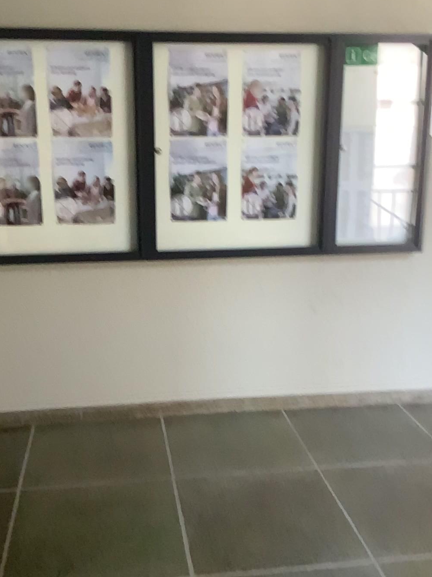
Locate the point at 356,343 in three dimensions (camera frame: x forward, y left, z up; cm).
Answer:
(389, -79, -31)

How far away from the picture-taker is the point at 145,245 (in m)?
3.56

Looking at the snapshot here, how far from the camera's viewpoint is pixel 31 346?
360 cm

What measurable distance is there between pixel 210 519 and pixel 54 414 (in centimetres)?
120

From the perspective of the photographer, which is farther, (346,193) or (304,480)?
(346,193)

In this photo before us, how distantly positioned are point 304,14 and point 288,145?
2.12 ft

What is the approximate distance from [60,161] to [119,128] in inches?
13.1

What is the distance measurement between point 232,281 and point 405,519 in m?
1.46

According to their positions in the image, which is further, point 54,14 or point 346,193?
point 346,193

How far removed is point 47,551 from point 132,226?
161cm

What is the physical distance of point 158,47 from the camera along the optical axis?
3327 millimetres

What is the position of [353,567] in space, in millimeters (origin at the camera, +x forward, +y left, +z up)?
(2535, -495, -1006)

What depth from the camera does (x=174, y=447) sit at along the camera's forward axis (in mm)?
3410

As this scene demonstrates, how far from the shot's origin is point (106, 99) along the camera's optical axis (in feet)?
11.0

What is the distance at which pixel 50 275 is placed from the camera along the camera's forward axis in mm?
3520

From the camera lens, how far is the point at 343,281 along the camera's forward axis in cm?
379

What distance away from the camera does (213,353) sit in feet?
12.4

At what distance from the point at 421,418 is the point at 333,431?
520 mm

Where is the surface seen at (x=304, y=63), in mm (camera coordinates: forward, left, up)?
(3449, -447, 1135)

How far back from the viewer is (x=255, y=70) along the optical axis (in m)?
3.43
